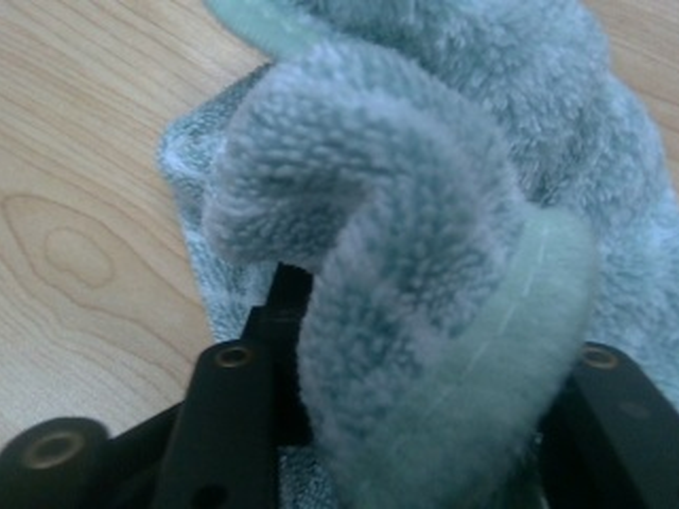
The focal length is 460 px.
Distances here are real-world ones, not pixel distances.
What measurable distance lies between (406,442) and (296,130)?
49 mm

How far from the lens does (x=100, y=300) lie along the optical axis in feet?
0.417

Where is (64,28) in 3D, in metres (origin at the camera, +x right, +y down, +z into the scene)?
(-0.090, -0.074, 0.151)

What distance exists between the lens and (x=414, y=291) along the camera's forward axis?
0.230ft

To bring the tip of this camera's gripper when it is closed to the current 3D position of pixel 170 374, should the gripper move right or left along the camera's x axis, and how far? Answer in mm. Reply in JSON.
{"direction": "left", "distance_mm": 54}

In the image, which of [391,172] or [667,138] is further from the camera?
[667,138]

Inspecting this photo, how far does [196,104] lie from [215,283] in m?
0.064

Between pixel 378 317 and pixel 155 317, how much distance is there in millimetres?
78

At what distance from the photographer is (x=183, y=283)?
0.126 metres

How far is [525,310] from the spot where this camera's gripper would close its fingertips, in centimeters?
4.4

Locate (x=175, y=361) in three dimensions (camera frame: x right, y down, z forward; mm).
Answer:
(-43, 28, 120)

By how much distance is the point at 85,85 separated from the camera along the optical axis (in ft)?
0.475

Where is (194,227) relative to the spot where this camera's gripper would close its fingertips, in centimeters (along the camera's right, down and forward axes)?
(-4.5, -1.3, 0.0)

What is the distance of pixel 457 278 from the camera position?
0.072 m

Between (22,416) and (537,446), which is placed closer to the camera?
(537,446)

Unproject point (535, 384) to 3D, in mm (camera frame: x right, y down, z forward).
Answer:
(30, 20, 69)

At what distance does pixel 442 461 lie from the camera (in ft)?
0.213

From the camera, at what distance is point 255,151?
72mm

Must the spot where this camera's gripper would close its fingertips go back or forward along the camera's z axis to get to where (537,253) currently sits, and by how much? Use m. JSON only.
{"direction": "back", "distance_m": 0.033}

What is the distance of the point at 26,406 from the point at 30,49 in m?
0.112

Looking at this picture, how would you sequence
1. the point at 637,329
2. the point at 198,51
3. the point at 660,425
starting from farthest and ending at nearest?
the point at 198,51 → the point at 637,329 → the point at 660,425

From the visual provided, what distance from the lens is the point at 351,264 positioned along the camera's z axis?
70 millimetres

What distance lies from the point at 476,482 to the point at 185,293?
8.7cm

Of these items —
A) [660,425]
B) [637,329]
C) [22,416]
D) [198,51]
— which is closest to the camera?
[660,425]

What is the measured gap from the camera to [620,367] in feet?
0.234

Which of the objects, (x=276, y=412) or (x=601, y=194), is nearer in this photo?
(x=276, y=412)
